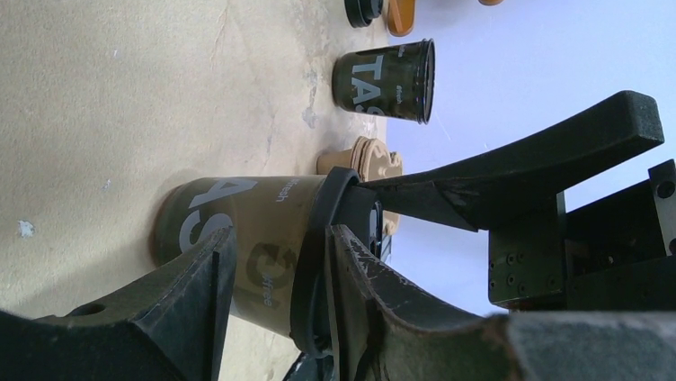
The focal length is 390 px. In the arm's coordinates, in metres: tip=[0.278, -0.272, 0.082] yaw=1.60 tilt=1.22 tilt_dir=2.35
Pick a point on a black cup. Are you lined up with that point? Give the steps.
Black cup: pixel (383, 78)
Going straight down, the gripper lands at: (126, 209)
Error right in the image: about 0.268 m
Error up in the image: about 0.081 m
Image right, in the arm's axes = (cos(yaw), sin(yaw)) = (cos(1.60), sin(1.60)) = (-0.029, 1.000)
Image up, in the arm's axes = (-sin(yaw), cos(yaw)) = (-1.000, -0.029)
Move = error right * image right + error up * image up = 0.268 * (-0.029, 1.000) + 0.081 * (-1.000, -0.029) = (-0.089, 0.266) m
Goal = tip + move = (0.278, -0.272) + (-0.089, 0.266) = (0.189, -0.006) m
Length of the move = sqrt((-0.089)^2 + 0.266^2) = 0.280 m
Lined up (within 0.02 m)? 0.280 >= 0.02, so no
